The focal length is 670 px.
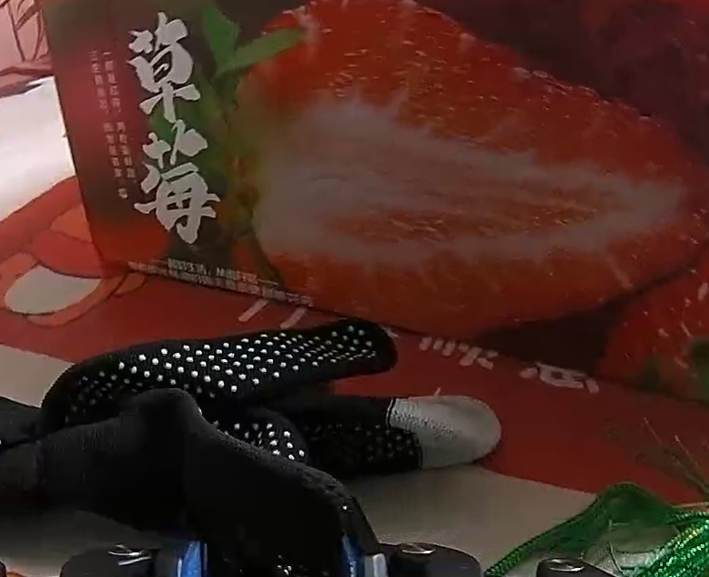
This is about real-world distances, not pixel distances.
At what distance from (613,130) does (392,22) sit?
7.0 centimetres

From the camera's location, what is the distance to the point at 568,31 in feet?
0.557

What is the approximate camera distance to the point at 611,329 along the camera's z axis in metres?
0.210

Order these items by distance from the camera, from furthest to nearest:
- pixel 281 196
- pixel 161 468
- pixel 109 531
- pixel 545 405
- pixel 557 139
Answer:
pixel 281 196, pixel 545 405, pixel 557 139, pixel 109 531, pixel 161 468

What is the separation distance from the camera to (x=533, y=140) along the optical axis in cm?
19.0

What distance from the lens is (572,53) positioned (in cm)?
17.2

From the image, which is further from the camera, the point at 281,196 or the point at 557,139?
the point at 281,196

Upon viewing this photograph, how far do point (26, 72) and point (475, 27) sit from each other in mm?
797

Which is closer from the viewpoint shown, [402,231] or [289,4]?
[289,4]

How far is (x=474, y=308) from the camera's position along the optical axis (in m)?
0.229

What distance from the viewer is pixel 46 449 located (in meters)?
0.159

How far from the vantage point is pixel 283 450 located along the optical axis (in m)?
0.140

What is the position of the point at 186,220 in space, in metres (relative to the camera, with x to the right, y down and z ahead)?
(-0.066, -0.028, 0.262)

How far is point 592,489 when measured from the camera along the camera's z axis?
18.1 cm

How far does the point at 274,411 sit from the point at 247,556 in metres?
0.038

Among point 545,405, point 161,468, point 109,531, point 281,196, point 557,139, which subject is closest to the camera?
point 161,468

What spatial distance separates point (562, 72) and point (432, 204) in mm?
61

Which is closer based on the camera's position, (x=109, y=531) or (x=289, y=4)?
(x=109, y=531)

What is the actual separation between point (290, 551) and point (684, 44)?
157 mm

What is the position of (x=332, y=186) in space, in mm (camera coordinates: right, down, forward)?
(-7, -34, 227)

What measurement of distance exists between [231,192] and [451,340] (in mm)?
96

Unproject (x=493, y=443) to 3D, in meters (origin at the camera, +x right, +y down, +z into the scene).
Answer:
(0.042, 0.045, 0.195)

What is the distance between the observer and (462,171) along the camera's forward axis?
0.674ft
